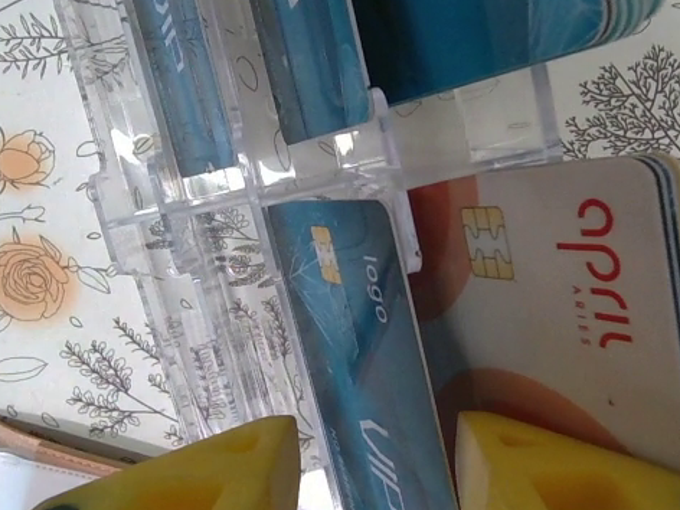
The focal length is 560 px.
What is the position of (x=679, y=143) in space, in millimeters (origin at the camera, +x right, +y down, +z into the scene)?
(103, -34, 162)

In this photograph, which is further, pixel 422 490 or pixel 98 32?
pixel 98 32

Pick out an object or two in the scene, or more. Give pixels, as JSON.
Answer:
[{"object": "clear tray", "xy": [189, 241]}]

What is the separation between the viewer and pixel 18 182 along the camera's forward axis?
7.11 inches

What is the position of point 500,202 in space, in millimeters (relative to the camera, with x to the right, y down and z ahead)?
(22, -7, 74)

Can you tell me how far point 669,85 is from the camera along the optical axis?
0.159 m

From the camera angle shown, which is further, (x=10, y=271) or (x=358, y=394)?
(x=10, y=271)

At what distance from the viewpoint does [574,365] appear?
74 mm

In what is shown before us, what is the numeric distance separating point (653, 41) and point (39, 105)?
18.6 centimetres

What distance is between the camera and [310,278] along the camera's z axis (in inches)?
4.26

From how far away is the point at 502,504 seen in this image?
6.5 centimetres

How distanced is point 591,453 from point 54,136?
0.563ft

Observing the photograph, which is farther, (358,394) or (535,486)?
(358,394)

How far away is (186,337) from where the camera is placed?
0.616ft

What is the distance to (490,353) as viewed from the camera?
0.279ft

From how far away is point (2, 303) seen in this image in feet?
0.623

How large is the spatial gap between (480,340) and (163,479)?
0.157 feet

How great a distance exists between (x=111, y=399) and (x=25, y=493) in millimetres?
48
